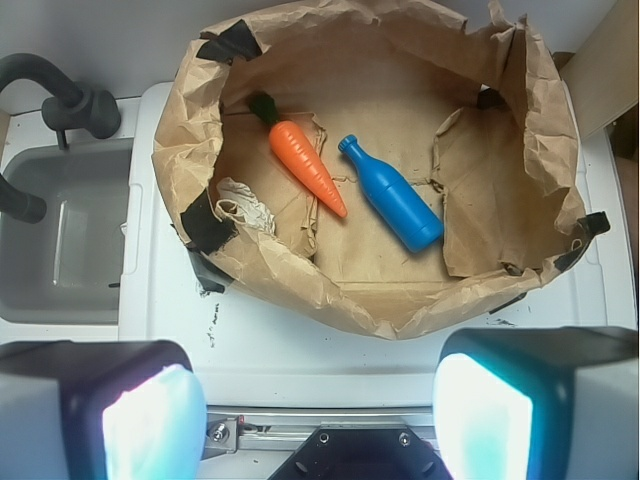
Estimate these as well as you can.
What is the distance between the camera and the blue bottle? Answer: 9.9 in
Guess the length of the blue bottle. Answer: 4.3 in
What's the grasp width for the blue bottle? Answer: 1.2 in
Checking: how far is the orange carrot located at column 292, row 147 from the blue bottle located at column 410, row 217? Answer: 4.3 in
